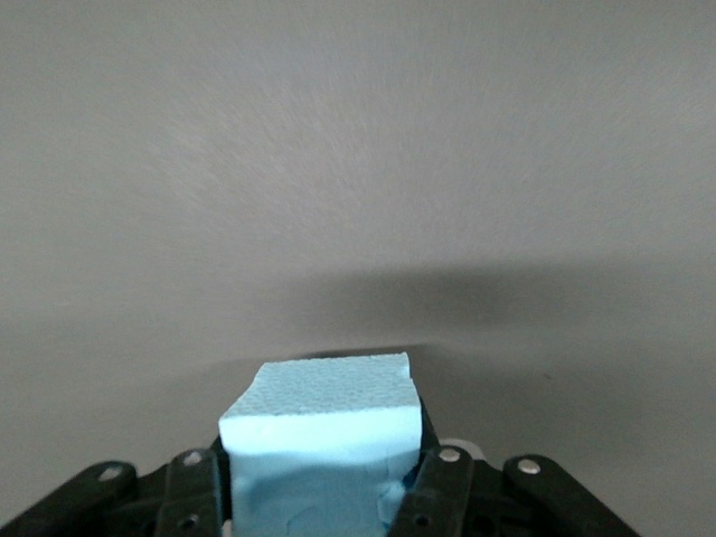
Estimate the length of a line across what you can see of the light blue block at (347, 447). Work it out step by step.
True size ≈ 5.2 cm
Opposite edges: (230, 455), (420, 443)
Size in the image = √((420 − 230)² + (455 − 443)²) = 190 px
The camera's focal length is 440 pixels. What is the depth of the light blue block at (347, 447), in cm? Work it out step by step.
Depth = focal length × true size / size in the image = 440 × 5.2 / 190 = 12.0 cm
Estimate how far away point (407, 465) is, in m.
0.12
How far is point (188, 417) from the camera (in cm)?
20.9
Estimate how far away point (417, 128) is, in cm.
19.2
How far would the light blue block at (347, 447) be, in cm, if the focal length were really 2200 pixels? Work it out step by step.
Depth = focal length × true size / size in the image = 2200 × 5.2 / 190 = 60.2 cm
